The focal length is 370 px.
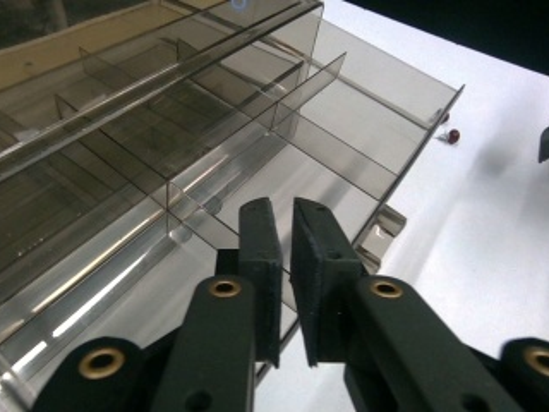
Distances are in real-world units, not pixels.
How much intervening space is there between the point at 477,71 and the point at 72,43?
1.331 ft

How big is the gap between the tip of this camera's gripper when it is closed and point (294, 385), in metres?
0.104

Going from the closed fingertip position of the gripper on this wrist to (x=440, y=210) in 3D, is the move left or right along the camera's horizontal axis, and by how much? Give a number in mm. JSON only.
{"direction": "right", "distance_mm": 115}

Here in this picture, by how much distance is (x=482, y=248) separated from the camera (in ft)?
0.840

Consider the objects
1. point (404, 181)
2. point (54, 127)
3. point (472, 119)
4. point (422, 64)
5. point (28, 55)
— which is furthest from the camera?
point (422, 64)

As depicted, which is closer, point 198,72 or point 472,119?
point 198,72

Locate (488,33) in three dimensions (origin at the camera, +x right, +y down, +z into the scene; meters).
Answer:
(0.340, -0.276, 0.615)

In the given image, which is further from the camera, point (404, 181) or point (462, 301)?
point (404, 181)

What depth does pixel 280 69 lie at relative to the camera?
225 millimetres

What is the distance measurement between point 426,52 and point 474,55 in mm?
59

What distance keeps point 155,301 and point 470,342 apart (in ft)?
0.567

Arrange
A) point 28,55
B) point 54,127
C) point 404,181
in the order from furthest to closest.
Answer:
point 404,181
point 28,55
point 54,127

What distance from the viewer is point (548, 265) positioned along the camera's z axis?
10.01 inches

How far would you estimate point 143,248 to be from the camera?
20.3 cm

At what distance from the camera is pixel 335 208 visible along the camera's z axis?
0.259m

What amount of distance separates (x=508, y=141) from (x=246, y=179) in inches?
9.56

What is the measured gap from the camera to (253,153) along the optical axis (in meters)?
0.247

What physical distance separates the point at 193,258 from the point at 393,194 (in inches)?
5.98

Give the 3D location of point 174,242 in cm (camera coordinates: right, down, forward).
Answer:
(-5.9, 2.2, 21.6)

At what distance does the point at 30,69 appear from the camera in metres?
0.215

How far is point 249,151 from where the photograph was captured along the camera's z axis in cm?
24.1

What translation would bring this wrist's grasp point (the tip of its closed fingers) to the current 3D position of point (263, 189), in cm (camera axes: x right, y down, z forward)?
(-1.0, -1.8, 14.8)

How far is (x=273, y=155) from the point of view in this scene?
0.923ft

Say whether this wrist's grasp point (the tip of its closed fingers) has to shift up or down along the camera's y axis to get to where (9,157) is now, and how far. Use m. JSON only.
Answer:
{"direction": "up", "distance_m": 0.019}

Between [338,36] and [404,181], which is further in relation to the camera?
[404,181]

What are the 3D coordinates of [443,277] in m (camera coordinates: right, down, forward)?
(0.103, 0.044, 0.235)

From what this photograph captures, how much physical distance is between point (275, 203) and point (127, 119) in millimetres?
134
